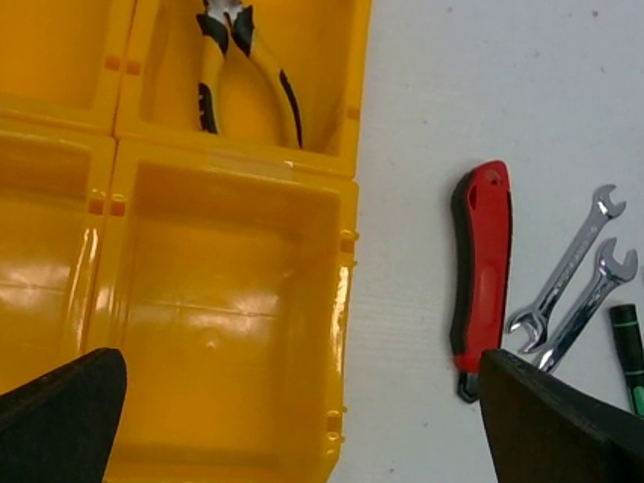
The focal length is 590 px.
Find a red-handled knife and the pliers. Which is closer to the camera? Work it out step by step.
Red-handled knife: pixel (480, 196), depth ~ 38.3 cm
Pliers: pixel (225, 20), depth ~ 33.5 cm
Depths: 33.5 < 38.3
Closer to the camera: pliers
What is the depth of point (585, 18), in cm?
45.6
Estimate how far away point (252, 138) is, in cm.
36.0
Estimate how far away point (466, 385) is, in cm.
37.8
